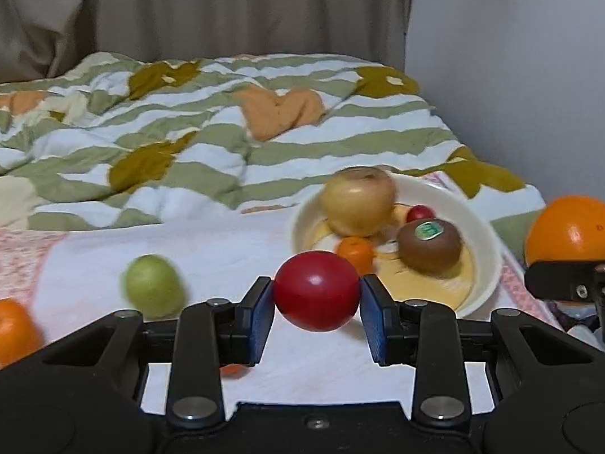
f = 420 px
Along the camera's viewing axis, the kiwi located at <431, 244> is 36.3 centimeters out.
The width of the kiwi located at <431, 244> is 5.9 centimeters.
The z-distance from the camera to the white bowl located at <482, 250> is 38.9 centimeters.
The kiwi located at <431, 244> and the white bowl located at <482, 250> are 6.8 centimeters apart.
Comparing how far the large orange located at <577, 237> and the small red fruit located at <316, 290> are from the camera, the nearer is the small red fruit.
